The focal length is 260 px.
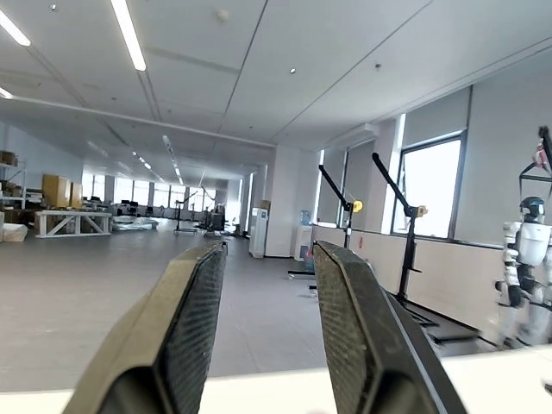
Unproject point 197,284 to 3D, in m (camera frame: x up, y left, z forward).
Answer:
(-0.016, 0.021, 0.070)

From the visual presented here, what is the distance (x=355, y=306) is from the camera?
0.063m

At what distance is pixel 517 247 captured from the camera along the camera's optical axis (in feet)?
5.476

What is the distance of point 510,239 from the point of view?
169.0 cm

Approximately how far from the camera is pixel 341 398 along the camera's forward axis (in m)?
0.071

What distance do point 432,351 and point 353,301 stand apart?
0.020 m

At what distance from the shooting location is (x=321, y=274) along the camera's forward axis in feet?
0.297

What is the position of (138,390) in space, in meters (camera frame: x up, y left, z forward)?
(-0.036, 0.030, 0.058)

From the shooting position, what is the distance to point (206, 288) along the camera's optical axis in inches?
3.00

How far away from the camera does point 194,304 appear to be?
0.224 ft

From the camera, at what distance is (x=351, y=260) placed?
75 millimetres

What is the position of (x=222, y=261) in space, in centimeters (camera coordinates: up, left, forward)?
(-1.3, 1.9, 9.6)

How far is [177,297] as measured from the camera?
6.3cm
